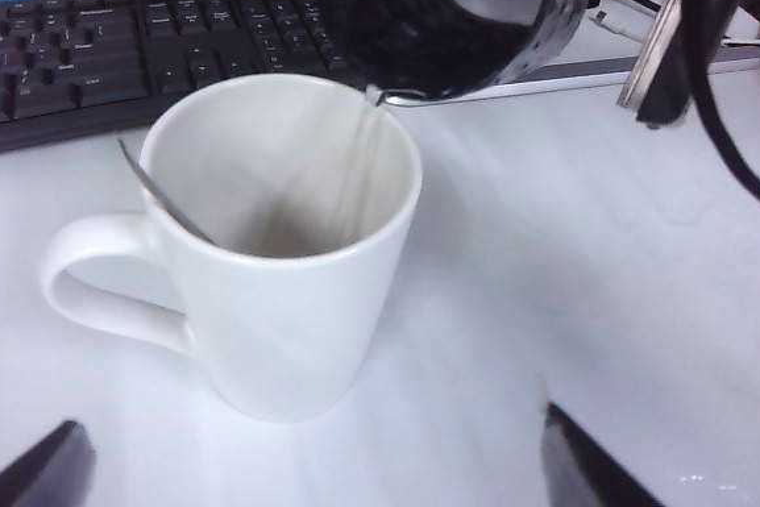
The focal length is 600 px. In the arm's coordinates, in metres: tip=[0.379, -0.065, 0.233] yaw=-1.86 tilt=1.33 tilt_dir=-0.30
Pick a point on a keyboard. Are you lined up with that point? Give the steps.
Keyboard: pixel (69, 48)
Spot straight below the gripper: below the picture
Error right in the picture ≈ -0.168 m
Error up in the picture ≈ 0.279 m
Picture right, in the arm's axes = (cos(yaw), sin(yaw)) = (cos(-1.86), sin(-1.86)) = (-0.285, -0.958)
Picture up, in the arm's axes = (-sin(yaw), cos(yaw)) = (0.958, -0.285)
Move = error right * picture right + error up * picture up = -0.168 * (-0.285, -0.958) + 0.279 * (0.958, -0.285) = (0.315, 0.081) m
New position = tip + move = (0.379, -0.065) + (0.315, 0.081) = (0.694, 0.016) m
Length of the move = sqrt(0.315^2 + 0.081^2) = 0.325 m
Lined up (within 0.02 m)? 0.325 >= 0.02, so no
